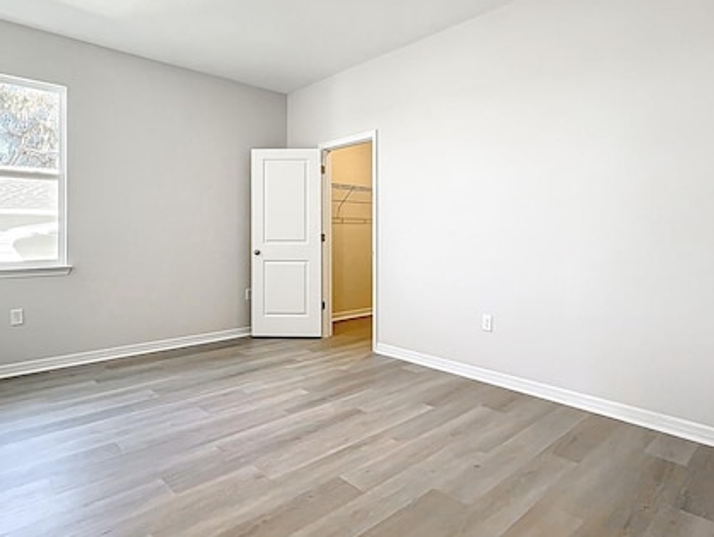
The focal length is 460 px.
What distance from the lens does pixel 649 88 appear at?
251cm

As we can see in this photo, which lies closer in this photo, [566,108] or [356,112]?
[566,108]

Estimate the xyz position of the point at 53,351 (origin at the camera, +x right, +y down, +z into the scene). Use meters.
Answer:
(-2.46, 0.66, 3.84)

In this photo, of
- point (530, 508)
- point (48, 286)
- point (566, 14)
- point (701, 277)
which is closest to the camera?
point (530, 508)

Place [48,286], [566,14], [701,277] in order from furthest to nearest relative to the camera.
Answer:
[48,286], [566,14], [701,277]

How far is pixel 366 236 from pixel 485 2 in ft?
11.3

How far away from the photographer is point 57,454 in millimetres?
2393

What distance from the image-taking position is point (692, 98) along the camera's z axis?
2.36 m

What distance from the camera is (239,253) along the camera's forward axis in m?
4.97

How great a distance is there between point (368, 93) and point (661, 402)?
10.8ft

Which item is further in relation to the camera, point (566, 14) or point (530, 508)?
point (566, 14)

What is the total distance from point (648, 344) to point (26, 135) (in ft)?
15.1

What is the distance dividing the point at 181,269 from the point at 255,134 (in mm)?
1641

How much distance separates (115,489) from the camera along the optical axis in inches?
81.2

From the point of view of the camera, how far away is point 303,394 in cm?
321

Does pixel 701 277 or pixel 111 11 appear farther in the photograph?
pixel 111 11

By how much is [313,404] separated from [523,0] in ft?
9.98

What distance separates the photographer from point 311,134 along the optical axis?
4.95 m

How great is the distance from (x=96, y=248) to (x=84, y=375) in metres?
1.06

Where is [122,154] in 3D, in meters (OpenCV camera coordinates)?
(-2.08, -1.02, 4.07)

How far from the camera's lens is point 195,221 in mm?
4593

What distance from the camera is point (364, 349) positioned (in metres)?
4.41

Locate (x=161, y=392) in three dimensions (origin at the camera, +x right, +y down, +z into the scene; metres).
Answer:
(-1.34, 0.84, 3.27)
